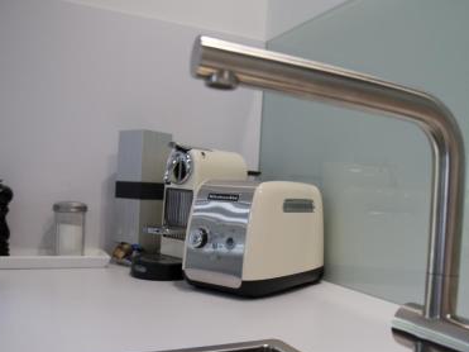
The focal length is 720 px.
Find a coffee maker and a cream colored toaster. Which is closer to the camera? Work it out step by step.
Coffee maker: at (187, 185), depth ≈ 157.5 cm
Cream colored toaster: at (254, 237), depth ≈ 139.5 cm
Compare the depths: 139.5 < 157.5
Closer to the camera: cream colored toaster
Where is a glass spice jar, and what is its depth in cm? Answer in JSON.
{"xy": [70, 228], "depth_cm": 165.6}
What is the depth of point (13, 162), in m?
1.677
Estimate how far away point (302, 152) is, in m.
1.727
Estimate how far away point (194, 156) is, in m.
1.568
